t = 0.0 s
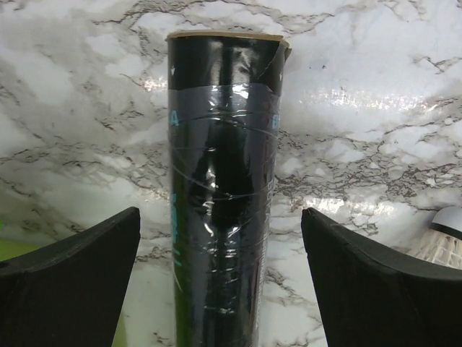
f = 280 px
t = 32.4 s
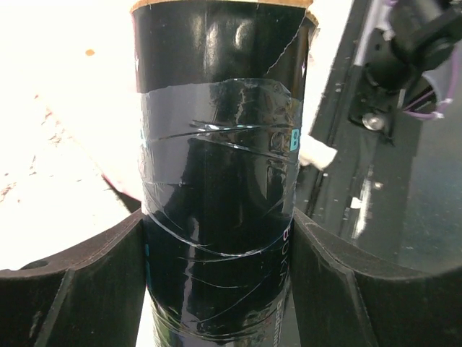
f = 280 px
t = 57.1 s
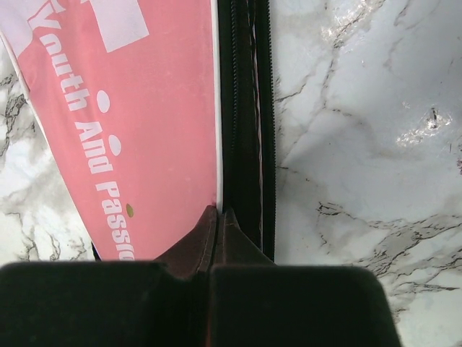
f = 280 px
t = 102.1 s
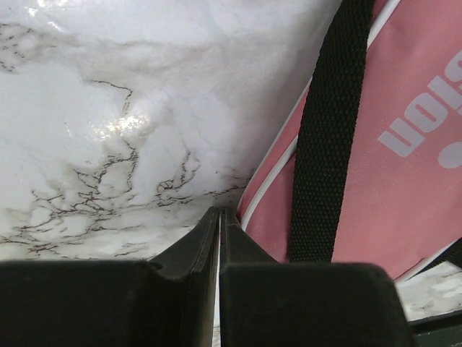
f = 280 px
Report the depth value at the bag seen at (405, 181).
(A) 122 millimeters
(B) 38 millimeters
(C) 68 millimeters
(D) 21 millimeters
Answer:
(A) 122 millimeters
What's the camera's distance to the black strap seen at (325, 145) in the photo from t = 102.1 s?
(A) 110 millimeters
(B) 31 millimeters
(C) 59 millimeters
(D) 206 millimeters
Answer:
(A) 110 millimeters
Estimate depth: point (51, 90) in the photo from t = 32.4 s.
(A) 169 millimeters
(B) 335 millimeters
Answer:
(B) 335 millimeters
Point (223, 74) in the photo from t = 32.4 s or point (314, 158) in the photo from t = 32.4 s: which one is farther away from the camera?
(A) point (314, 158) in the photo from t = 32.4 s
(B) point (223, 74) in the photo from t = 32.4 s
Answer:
(A) point (314, 158) in the photo from t = 32.4 s
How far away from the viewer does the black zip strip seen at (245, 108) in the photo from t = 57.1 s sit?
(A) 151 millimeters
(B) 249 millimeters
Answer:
(A) 151 millimeters
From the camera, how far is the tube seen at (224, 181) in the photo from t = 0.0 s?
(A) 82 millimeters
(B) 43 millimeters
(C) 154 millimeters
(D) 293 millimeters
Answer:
(C) 154 millimeters
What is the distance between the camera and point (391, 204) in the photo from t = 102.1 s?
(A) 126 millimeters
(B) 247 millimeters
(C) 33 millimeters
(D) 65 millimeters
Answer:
(A) 126 millimeters
